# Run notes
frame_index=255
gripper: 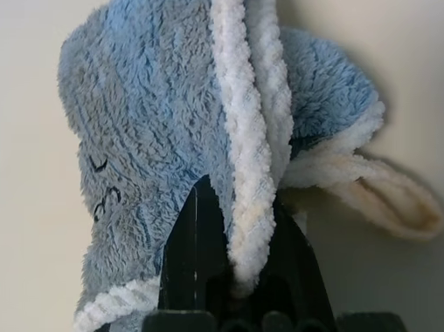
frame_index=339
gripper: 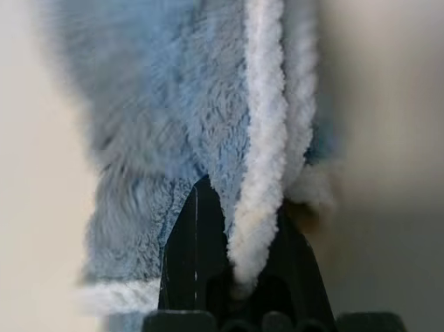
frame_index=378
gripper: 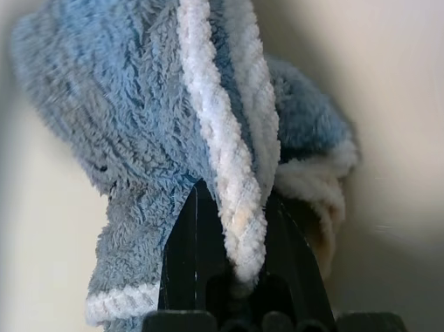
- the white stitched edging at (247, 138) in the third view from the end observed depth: 3.4in
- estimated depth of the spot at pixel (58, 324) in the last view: 7.9in
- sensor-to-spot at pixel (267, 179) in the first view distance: 3.3in
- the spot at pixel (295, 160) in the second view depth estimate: 4.2in
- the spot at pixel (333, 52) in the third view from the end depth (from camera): 4.3in
